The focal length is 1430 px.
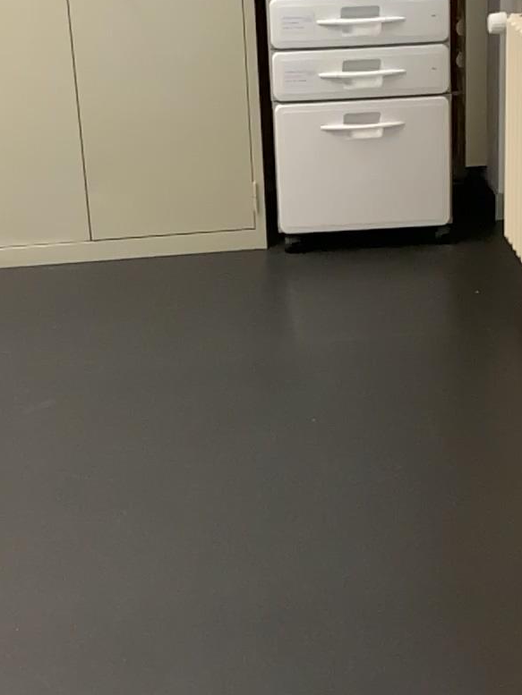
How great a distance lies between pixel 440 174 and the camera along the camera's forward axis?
397cm

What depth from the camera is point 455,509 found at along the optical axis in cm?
279

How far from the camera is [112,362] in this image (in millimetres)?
3459

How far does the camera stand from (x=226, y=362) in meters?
3.43

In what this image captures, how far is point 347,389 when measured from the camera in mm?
3276

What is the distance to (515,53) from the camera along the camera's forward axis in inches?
130

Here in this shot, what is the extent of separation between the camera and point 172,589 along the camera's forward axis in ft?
8.56

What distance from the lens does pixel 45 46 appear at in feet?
12.5
